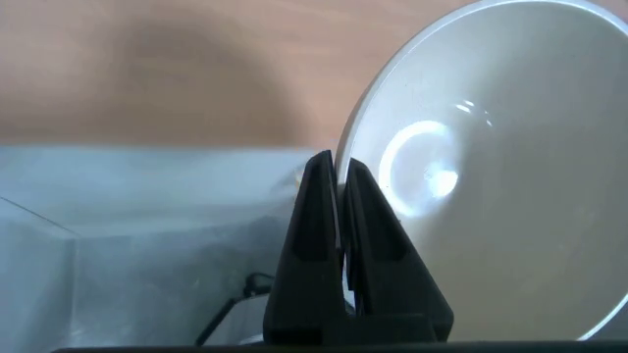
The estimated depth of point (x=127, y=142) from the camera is 20.4cm.
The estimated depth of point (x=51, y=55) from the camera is 19.7cm.
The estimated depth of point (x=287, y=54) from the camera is 28.4cm.
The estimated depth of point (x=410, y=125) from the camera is 15.1cm.
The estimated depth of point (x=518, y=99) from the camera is 14.6cm.
